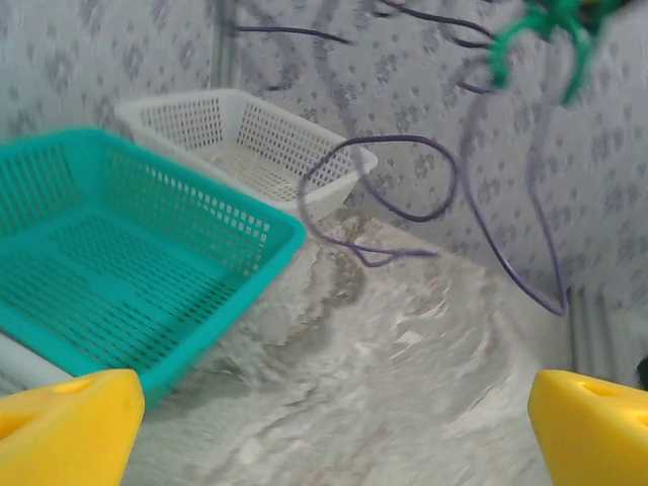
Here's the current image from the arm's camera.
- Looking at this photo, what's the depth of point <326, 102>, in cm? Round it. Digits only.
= 72
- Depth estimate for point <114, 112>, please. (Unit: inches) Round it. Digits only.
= 23
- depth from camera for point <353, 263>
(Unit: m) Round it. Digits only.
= 0.58
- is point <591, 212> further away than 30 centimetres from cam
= yes
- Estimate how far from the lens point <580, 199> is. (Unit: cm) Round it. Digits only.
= 61
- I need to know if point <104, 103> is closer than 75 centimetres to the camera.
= yes
